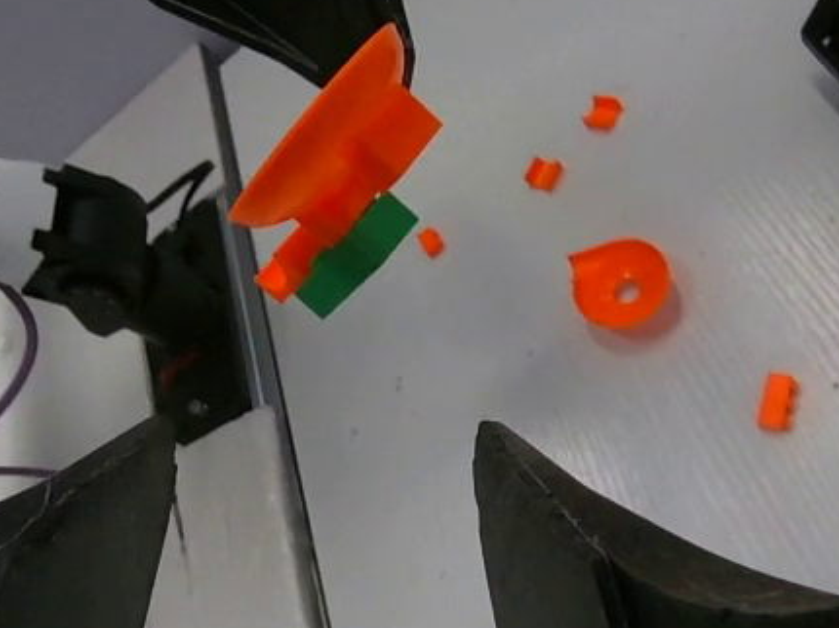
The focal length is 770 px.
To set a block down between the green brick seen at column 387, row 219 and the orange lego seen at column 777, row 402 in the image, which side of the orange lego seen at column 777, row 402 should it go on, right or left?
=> left
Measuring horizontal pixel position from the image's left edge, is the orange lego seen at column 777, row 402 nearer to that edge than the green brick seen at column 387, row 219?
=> no
